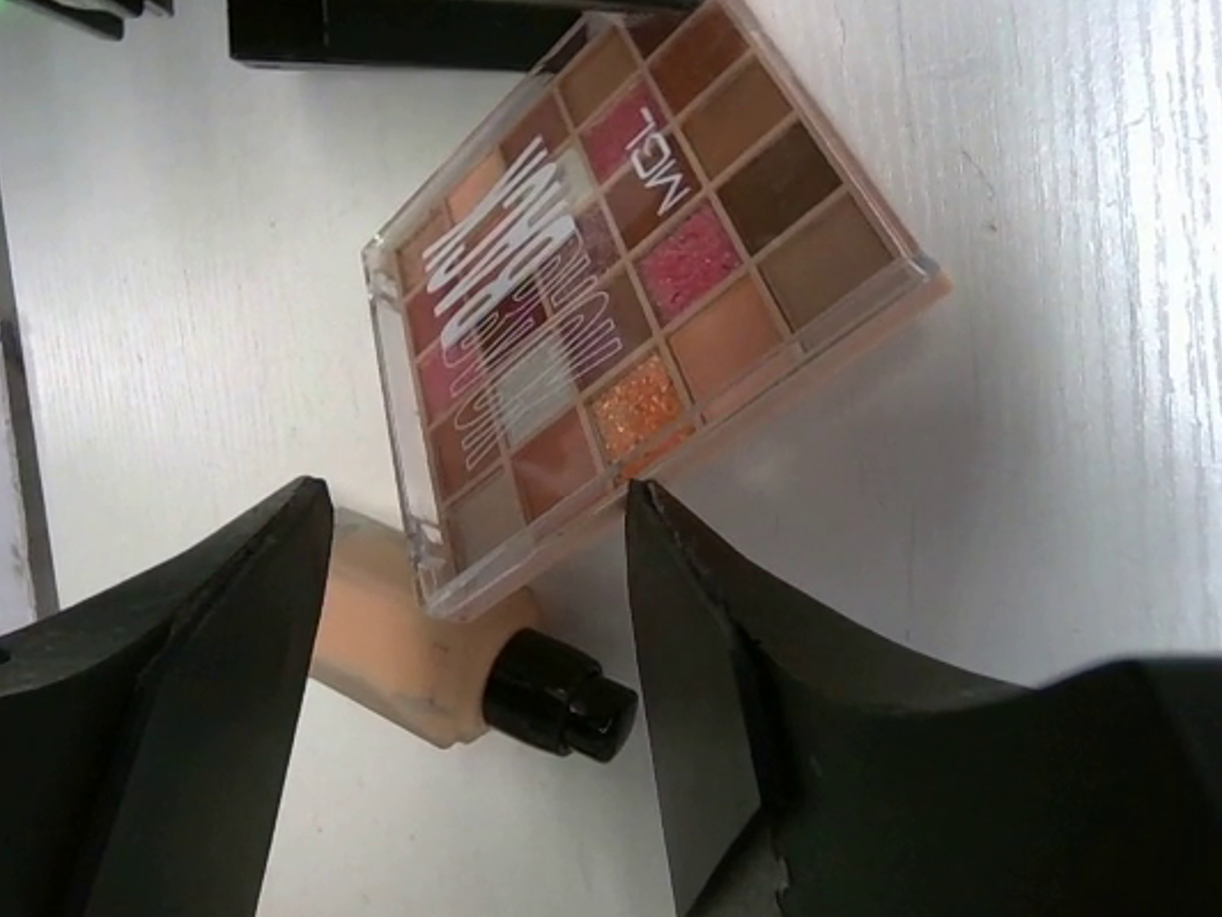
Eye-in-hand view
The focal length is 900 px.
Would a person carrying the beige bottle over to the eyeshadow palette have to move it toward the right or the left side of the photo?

right

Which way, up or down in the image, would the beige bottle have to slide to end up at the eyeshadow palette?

up

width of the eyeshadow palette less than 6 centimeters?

no

